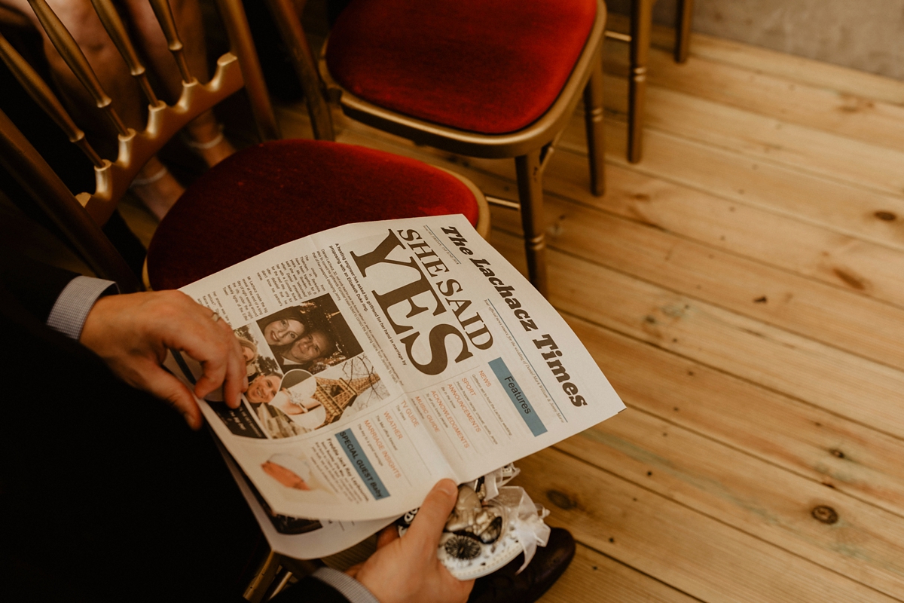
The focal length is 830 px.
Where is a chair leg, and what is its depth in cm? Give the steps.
Position in the image: (532, 215)
Edge pixels: (527, 154), (543, 295)
Apparent span = √((543 - 527)² + (295 - 154)²) = 142 px
Physical span ≈ 20.5 cm
Depth = focal length × physical span / apparent span = 830 × 20.5 / 142 = 119.8 cm
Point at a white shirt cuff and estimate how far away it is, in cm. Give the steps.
Position in the image: (76, 304)
Edge pixels: (55, 330), (98, 279)
Apparent span = √((98 - 55)² + (330 - 279)²) = 67 px
Physical span ≈ 6.3 cm
Depth = focal length × physical span / apparent span = 830 × 6.3 / 67 = 78.0 cm
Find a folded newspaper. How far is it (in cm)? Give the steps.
Position in the image: (388, 374)
Edge pixels: (207, 414), (572, 335)
Apparent span = √((572 - 207)² + (414 - 335)²) = 373 px
Physical span ≈ 36.2 cm
Depth = focal length × physical span / apparent span = 830 × 36.2 / 373 = 80.6 cm
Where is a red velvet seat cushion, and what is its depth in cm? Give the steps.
Position in the image: (291, 203)
Edge pixels: (155, 235), (456, 178)
Apparent span = √((456 - 155)² + (235 - 178)²) = 306 px
Physical span ≈ 35.8 cm
Depth = focal length × physical span / apparent span = 830 × 35.8 / 306 = 97.1 cm
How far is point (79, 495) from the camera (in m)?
0.719
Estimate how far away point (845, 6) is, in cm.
162.4
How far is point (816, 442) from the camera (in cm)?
124.0
